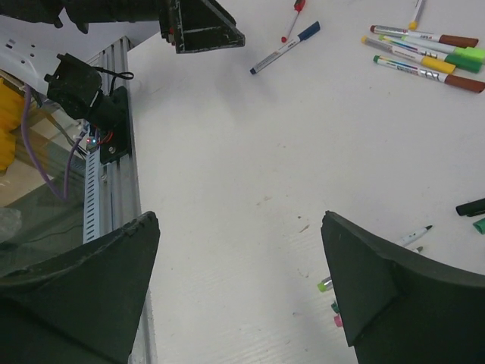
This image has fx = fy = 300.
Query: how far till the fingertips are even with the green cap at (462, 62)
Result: About 0.267 m.
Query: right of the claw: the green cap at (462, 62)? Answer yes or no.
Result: Yes
